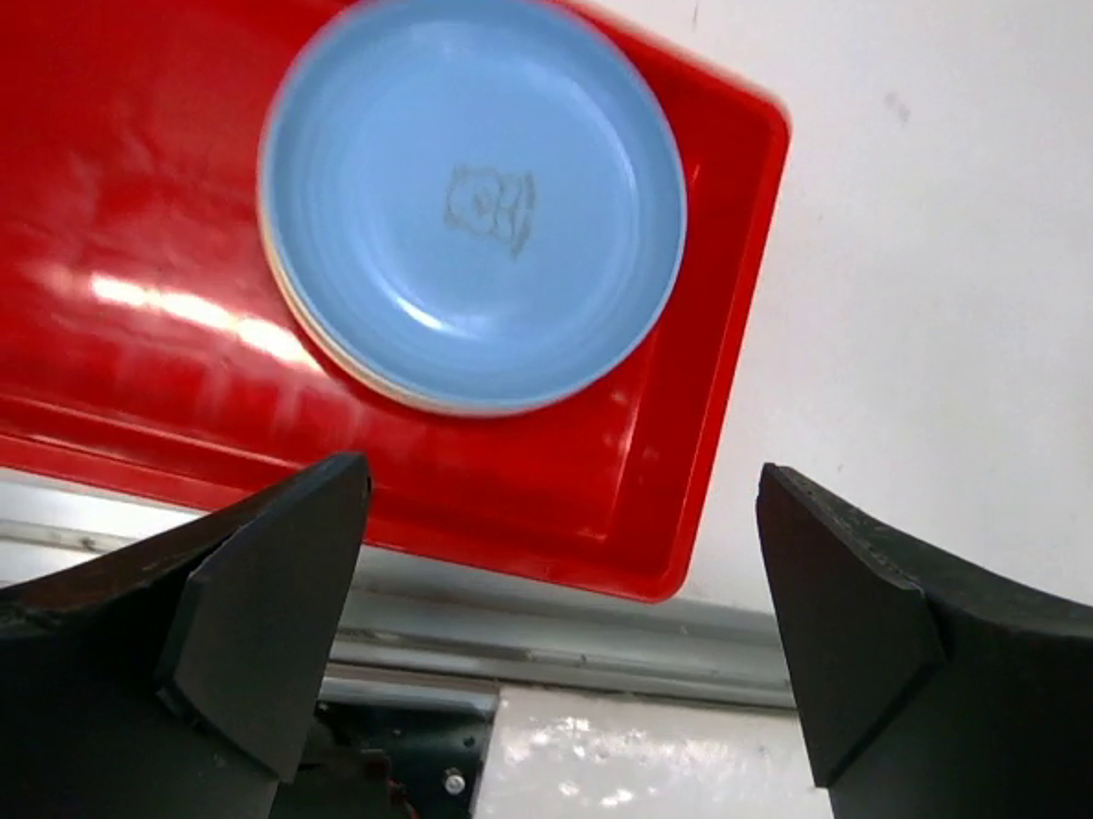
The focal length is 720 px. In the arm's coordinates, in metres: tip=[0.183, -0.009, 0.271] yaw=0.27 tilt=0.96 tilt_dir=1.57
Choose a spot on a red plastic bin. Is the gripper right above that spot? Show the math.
Red plastic bin: pixel (160, 375)
Going straight down, the gripper lands at: (405, 432)
Gap right in the image ≈ -0.122 m
Gap up in the image ≈ 0.029 m
Image right, in the arm's axes = (cos(yaw), sin(yaw)) = (cos(0.27), sin(0.27)) = (0.964, 0.267)
Image up, in the arm's axes = (-sin(yaw), cos(yaw)) = (-0.267, 0.964)
Move = gap right × image right + gap up × image up = -0.122 × (0.964, 0.267) + 0.029 × (-0.267, 0.964) = (-0.125, -0.005) m
Target = tip + move = (0.183, -0.009) + (-0.125, -0.005) = (0.058, -0.014) m
Length of the move = √((-0.125)² + (-0.005)²) = 0.125 m
Lined up (within 0.02 m)? 0.125 ≥ 0.02, so no
